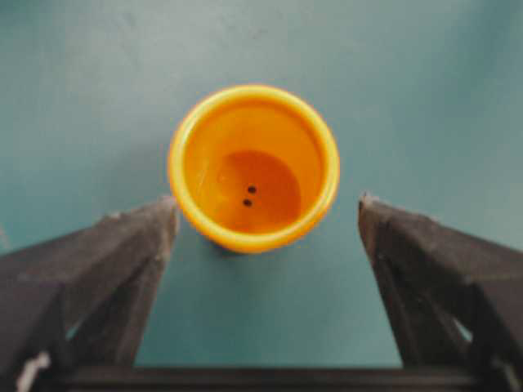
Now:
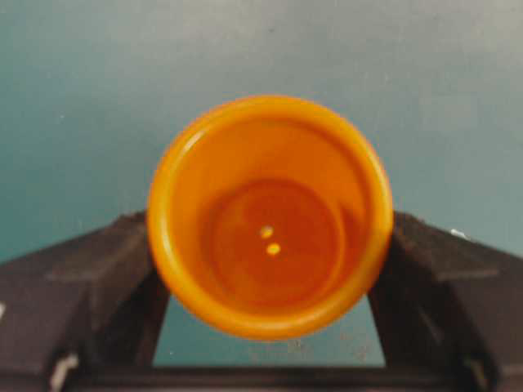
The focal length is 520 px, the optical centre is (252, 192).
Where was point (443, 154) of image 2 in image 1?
out of view
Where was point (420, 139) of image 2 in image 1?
out of view
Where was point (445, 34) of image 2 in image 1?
out of view
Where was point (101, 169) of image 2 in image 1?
out of view
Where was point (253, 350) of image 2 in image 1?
out of view
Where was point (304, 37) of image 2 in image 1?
out of view
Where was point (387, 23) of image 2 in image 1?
out of view
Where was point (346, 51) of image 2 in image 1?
out of view
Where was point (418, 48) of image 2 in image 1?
out of view
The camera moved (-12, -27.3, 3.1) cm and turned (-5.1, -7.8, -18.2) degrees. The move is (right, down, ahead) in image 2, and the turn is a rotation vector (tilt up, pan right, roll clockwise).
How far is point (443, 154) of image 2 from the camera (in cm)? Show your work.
Match in image 1: out of view, so can't triangulate
Estimated depth: about 26.1 cm
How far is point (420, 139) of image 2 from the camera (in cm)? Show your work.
Match in image 1: out of view, so can't triangulate
Estimated depth: about 26.3 cm
